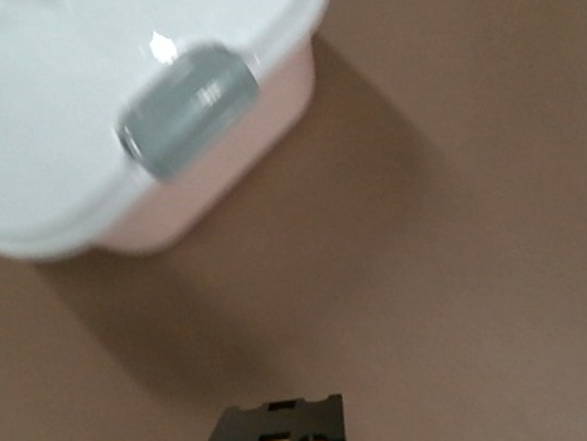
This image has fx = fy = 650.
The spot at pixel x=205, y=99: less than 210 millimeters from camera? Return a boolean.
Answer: False
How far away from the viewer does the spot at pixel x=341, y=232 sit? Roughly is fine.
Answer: The camera is 435 millimeters from the spot at pixel x=341, y=232.
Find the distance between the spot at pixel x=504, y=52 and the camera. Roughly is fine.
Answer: About 447 millimeters from the camera.
